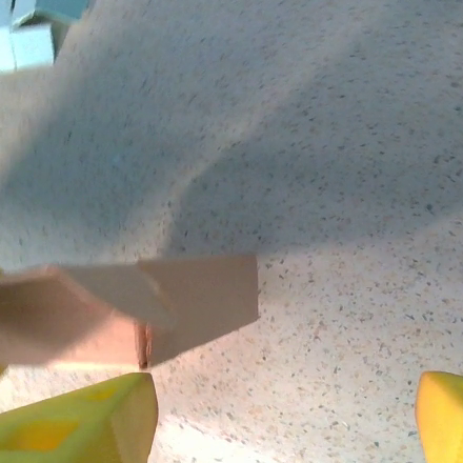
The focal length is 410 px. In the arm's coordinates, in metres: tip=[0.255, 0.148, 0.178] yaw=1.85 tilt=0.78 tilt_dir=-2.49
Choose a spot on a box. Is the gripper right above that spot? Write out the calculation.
Box: at (152, 301)
Going straight down, the gripper lands at: (378, 365)
Error right in the picture ~ -0.060 m
Error up in the picture ~ 0.027 m
Picture right, in the arm's axes = (cos(yaw), sin(yaw)) = (cos(1.85), sin(1.85)) = (-0.276, 0.961)
Picture up, in the arm's axes = (-sin(yaw), cos(yaw)) = (-0.961, -0.276)
Move = error right * picture right + error up * picture up = -0.060 * (-0.276, 0.961) + 0.027 * (-0.961, -0.276) = (-0.009, -0.065) m
Target = tip + move = (0.255, 0.148) + (-0.009, -0.065) = (0.246, 0.083) m
Distance to move = sqrt((-0.009)**2 + (-0.065)**2) = 0.066 m
Lined up (within 0.02 m)? 0.066 >= 0.02, so no
